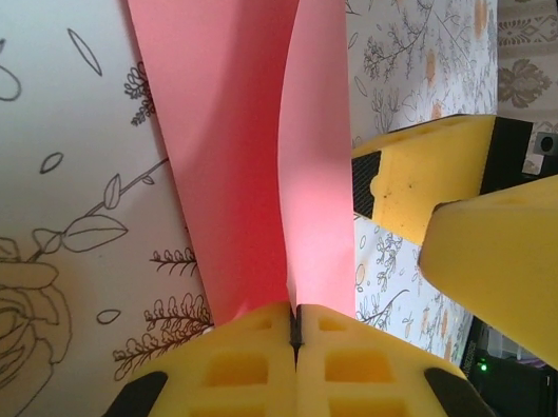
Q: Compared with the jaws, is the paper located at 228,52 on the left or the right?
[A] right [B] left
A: B
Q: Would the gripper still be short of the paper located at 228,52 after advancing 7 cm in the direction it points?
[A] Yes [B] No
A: B
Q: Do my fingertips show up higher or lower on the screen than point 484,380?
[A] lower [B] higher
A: B
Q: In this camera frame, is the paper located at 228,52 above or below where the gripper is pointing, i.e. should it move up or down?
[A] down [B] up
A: B
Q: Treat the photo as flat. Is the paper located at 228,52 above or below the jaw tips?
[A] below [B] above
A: B
